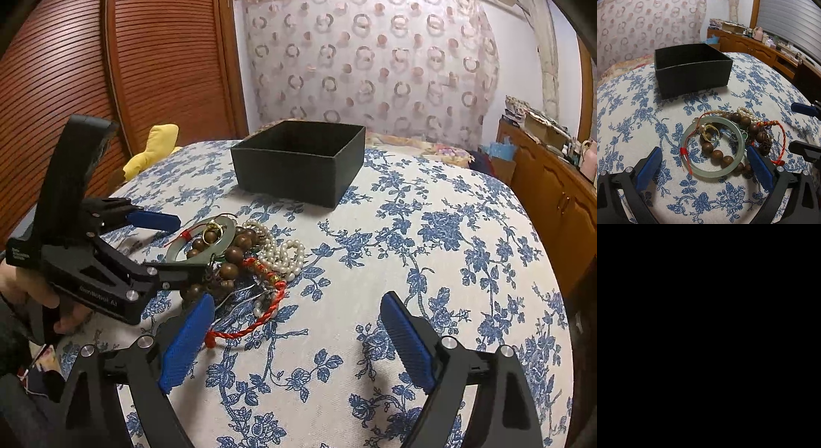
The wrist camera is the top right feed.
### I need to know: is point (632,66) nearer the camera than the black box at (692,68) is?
no

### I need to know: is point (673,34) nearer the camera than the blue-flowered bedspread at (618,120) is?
no

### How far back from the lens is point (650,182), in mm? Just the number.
84

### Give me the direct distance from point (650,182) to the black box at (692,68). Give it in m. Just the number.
0.160

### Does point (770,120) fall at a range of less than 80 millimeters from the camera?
no

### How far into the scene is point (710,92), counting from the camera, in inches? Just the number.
7.4

